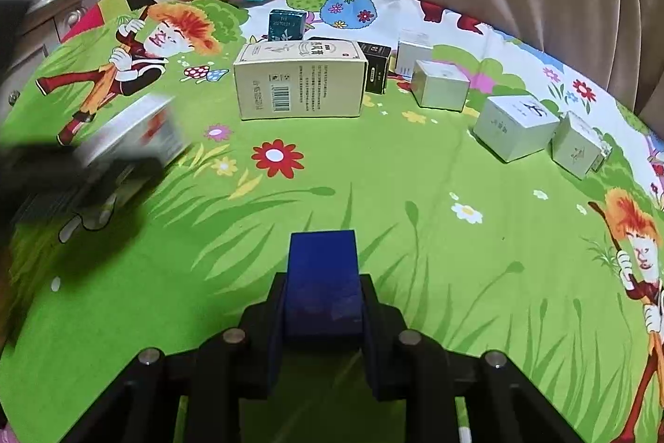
Can you tell how far the dark blue box at (323, 289) is from the camera?
Answer:
10.2cm
The dark blue box at (323, 289) width?
Answer:
2.7cm
